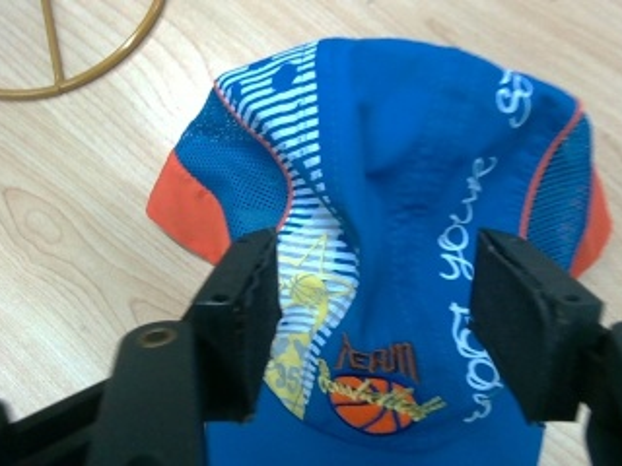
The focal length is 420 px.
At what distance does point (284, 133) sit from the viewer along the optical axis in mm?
135

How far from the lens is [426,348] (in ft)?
0.454

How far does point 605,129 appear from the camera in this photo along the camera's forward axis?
21.4 cm

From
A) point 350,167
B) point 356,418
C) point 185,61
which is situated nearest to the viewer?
point 350,167

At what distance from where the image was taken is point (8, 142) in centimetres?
24.6

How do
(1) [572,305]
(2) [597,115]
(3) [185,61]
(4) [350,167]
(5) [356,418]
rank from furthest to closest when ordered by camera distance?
1. (3) [185,61]
2. (2) [597,115]
3. (5) [356,418]
4. (4) [350,167]
5. (1) [572,305]

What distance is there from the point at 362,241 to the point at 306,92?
0.163 feet

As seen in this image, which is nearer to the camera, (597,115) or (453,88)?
(453,88)

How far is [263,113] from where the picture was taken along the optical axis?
14.0 cm

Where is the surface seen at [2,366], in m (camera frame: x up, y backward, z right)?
(-0.065, -0.217, -0.151)

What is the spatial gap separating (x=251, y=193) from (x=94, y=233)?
0.105 m

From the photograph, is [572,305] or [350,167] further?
[350,167]

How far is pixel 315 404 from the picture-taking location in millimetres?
156

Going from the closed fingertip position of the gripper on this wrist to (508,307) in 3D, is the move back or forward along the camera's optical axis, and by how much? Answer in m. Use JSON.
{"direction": "back", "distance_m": 0.031}

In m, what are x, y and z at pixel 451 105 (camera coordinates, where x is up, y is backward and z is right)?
(0.040, -0.130, 0.045)

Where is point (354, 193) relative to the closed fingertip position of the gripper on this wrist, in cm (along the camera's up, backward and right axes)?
(1.8, -1.2, -0.4)

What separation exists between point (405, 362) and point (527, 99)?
9.4 centimetres

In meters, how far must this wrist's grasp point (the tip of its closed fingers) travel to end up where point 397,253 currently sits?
0.036

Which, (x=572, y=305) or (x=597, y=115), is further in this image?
(x=597, y=115)

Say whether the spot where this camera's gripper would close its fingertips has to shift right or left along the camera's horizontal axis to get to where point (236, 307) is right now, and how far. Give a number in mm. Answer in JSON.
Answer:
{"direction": "left", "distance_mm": 30}

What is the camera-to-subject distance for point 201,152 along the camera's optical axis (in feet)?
0.607

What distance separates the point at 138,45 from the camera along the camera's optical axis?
252 mm

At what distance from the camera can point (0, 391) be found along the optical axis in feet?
0.704

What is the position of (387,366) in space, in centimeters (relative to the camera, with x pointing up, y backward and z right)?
(-4.3, -13.6, 2.5)

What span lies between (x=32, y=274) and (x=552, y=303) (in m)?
0.243

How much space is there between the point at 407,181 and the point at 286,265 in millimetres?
52

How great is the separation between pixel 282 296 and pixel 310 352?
23mm
